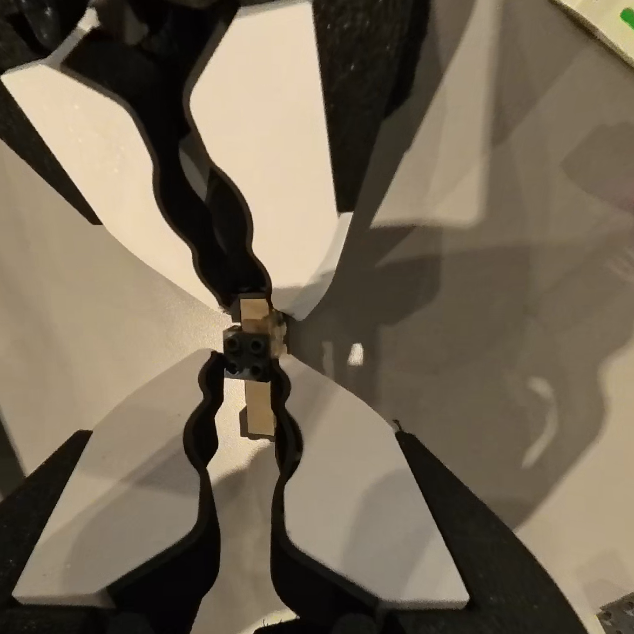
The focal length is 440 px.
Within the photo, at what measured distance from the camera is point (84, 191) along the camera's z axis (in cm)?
11.0

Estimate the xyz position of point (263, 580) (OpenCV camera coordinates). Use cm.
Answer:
(-2.6, 12.6, 18.8)

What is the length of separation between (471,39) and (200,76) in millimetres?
87

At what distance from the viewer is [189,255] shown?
4.84 inches

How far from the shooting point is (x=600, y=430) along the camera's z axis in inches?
6.04

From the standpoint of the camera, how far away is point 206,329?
16.8 cm

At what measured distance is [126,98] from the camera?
0.300 ft

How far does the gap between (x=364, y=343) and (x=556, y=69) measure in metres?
0.09

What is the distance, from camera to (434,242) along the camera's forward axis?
0.493ft

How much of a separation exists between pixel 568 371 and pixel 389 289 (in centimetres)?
6.1

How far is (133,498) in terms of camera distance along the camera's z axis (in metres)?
0.07

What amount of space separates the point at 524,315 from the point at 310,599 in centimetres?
11.6

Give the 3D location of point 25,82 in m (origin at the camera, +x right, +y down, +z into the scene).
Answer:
(-0.061, -0.048, 0.090)

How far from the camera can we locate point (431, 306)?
154mm

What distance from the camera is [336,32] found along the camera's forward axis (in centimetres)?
7.8

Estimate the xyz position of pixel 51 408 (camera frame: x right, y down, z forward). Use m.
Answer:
(-0.129, 0.044, 0.188)

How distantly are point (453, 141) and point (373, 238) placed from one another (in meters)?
0.03
